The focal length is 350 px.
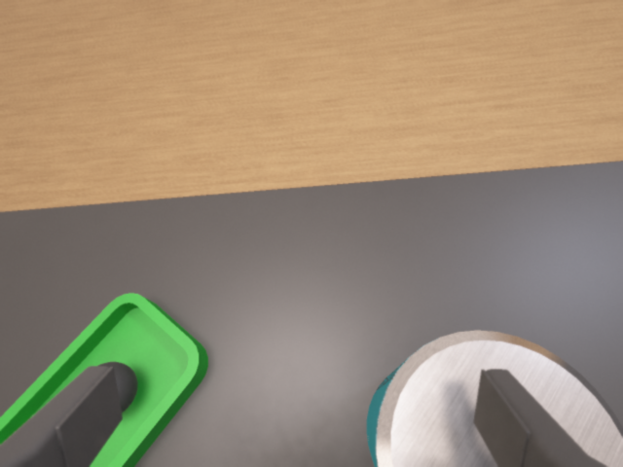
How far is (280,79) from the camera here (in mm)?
1698

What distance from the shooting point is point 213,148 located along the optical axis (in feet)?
5.068

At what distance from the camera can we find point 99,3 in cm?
220.2

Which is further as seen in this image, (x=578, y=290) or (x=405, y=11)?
(x=405, y=11)

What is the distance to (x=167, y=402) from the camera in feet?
0.671

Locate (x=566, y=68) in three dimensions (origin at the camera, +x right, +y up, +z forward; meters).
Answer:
(1.124, 0.729, 1.524)

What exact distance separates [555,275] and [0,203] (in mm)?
2034

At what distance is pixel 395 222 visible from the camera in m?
0.259

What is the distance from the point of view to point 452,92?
153.5 cm

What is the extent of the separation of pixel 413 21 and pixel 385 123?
0.703 metres

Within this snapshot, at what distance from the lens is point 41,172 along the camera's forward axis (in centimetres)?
159.6

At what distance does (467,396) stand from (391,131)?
4.856ft

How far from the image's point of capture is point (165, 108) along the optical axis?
1696mm

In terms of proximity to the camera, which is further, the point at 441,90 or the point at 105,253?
the point at 441,90

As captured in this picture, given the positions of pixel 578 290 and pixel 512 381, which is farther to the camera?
pixel 578 290

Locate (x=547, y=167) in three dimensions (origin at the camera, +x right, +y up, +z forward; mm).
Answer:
(181, 50, 265)

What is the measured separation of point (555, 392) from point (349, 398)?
127 millimetres
